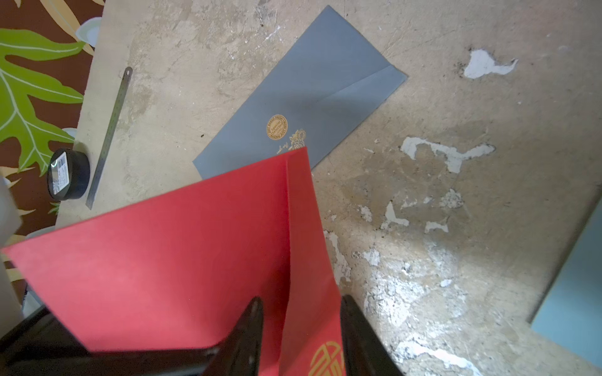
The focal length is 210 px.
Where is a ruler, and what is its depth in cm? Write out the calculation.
Position in the image: (108, 136)
Edge pixels: (87, 207), (129, 66)
Apparent size = √((129 − 87)² + (207 − 66)²) = 147 px
Actual size ≈ 22.3 cm
Depth = focal length × actual size ÷ apparent size = 210 × 22.3 ÷ 147 = 31.9 cm
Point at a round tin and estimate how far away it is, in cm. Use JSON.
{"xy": [66, 174], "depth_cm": 33.7}
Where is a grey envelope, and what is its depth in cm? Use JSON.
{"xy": [303, 98], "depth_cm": 21.2}
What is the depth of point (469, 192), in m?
0.158
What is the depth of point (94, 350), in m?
0.086
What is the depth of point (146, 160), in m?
0.299
